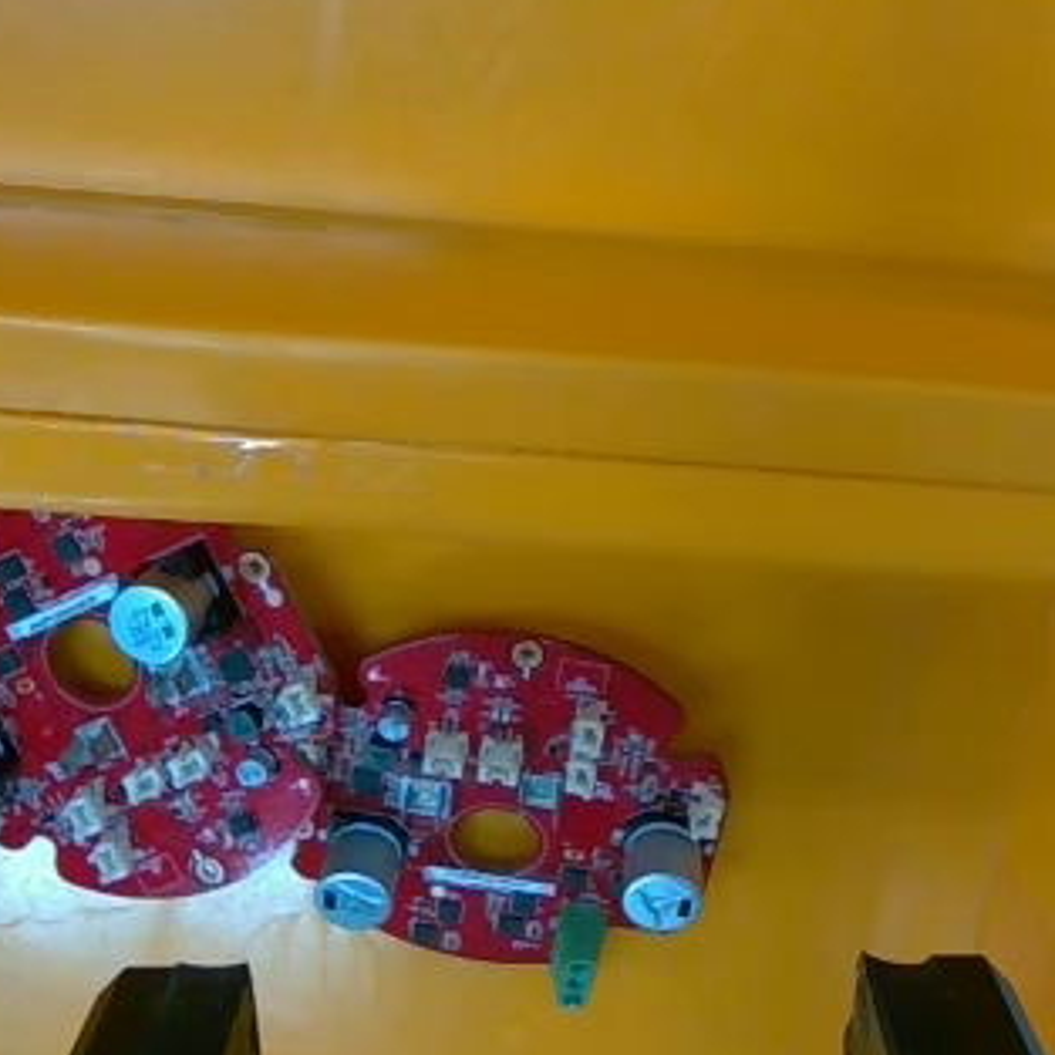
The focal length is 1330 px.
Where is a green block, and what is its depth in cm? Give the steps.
Position in the image: (578, 945)
Edge pixels: (563, 1006), (586, 904)
Span in the image = √((586 - 563)² + (1006 - 904)²) = 105 px
Physical span ≈ 2.3 cm
Depth = focal length · physical span / span in the image = 1330 · 2.3 / 105 = 29.1 cm
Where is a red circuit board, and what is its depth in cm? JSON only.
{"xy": [217, 760], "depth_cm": 26.7}
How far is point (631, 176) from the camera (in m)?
0.246
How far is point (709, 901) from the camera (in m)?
0.296
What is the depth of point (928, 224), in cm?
25.0
